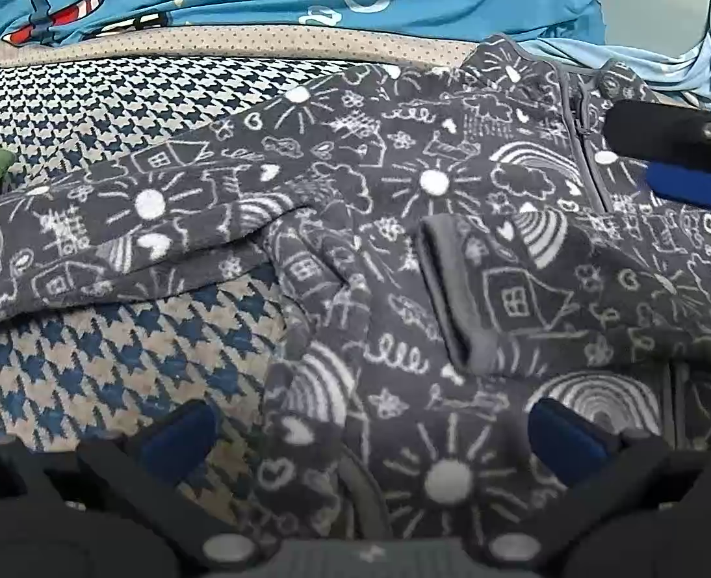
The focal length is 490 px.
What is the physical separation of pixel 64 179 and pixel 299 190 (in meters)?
0.153

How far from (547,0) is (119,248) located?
0.413m

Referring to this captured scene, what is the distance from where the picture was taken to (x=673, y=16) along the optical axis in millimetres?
352

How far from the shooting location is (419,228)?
24.6 cm

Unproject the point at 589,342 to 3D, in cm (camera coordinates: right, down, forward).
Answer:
(10.4, 2.4, 19.8)

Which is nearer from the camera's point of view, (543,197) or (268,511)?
(268,511)

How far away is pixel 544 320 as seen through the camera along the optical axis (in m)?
0.214

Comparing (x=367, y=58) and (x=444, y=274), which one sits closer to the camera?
(x=444, y=274)

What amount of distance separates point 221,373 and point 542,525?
16.8cm

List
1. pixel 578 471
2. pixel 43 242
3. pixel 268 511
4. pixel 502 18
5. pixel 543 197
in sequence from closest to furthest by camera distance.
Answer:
pixel 578 471
pixel 268 511
pixel 43 242
pixel 543 197
pixel 502 18

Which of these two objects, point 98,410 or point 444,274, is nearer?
point 98,410

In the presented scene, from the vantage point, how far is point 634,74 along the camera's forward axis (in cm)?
33.7

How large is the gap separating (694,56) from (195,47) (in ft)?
1.632

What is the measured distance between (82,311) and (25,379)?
1.90 inches

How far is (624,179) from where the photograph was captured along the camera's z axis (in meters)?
0.297

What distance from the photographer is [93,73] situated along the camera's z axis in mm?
393

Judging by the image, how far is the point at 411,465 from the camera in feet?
0.511

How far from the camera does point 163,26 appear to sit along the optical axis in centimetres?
41.6

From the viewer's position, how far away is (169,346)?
0.214m

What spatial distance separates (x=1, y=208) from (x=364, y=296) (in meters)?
0.209

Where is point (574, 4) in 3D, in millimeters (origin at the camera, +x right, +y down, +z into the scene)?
(202, -265, 361)

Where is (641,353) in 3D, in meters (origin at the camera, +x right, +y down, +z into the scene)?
(0.130, 0.029, 0.193)

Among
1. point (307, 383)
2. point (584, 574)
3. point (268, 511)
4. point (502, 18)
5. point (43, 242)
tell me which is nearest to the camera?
point (584, 574)
